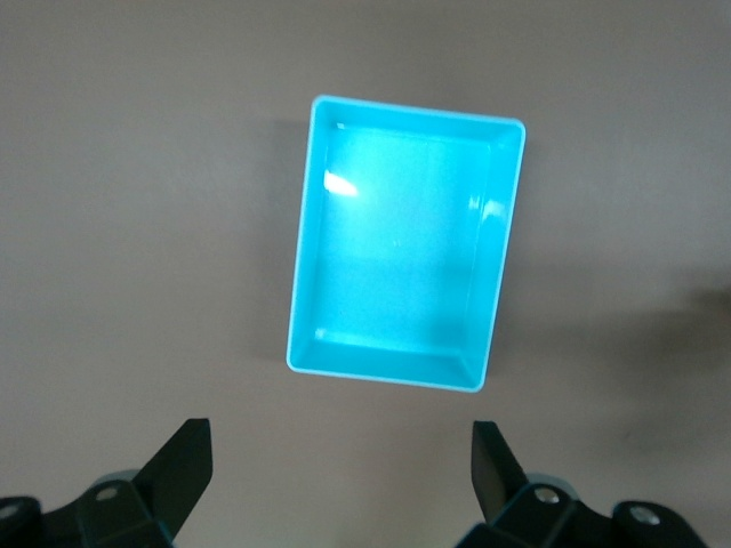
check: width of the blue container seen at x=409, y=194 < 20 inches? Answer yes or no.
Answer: yes
